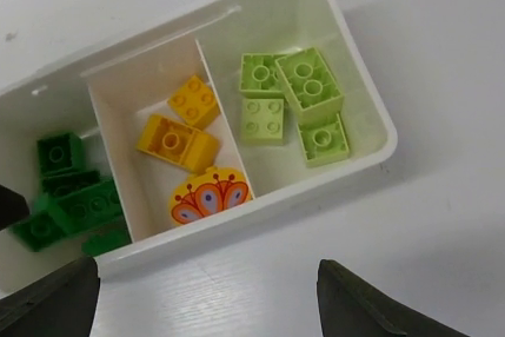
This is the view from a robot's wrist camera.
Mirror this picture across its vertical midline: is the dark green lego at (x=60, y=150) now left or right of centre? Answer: Right
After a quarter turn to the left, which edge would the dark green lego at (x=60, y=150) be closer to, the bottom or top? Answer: Bottom
